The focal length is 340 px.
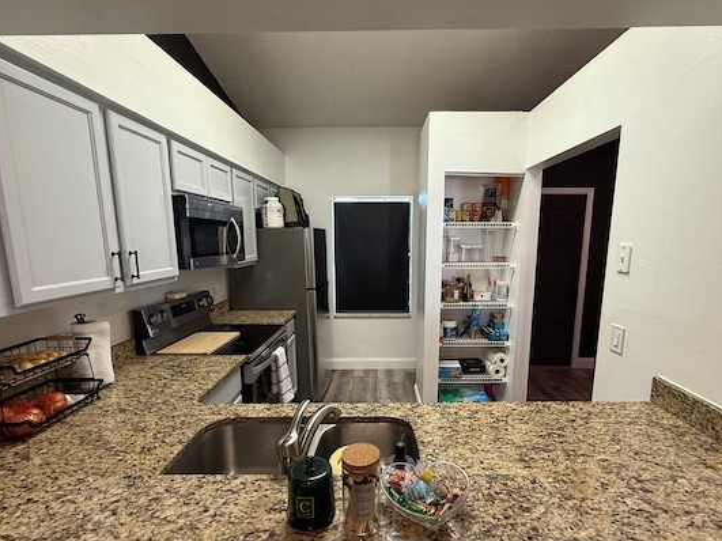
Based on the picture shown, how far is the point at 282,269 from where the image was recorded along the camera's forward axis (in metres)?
3.09

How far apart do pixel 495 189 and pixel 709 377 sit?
79.8 inches

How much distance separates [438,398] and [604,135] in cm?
220

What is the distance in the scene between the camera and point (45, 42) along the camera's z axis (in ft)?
3.87

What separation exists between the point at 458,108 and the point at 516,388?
8.78ft

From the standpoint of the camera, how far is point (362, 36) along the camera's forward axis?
2489 mm

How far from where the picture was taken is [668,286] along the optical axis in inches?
47.5

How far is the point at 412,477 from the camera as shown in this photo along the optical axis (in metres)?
0.73

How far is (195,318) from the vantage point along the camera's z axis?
2.48 metres

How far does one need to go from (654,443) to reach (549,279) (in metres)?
3.38

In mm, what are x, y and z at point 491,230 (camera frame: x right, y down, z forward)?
(1118, -329, 2850)

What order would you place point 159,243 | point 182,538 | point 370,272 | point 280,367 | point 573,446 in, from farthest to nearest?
point 370,272
point 280,367
point 159,243
point 573,446
point 182,538

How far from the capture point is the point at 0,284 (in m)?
1.03

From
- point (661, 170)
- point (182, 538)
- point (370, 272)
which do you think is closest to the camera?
point (182, 538)

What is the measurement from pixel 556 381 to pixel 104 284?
13.7 feet

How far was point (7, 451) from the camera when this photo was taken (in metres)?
1.04

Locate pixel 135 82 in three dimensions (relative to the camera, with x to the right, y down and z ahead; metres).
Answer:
(-0.95, -0.79, 1.56)

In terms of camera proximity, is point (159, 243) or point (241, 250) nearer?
point (159, 243)

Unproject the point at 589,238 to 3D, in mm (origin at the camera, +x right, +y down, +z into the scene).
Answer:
(2747, -369, 3945)

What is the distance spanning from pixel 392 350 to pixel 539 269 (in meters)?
2.05

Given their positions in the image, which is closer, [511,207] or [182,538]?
[182,538]

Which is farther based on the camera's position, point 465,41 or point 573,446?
point 465,41

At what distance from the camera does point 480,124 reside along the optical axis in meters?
2.54
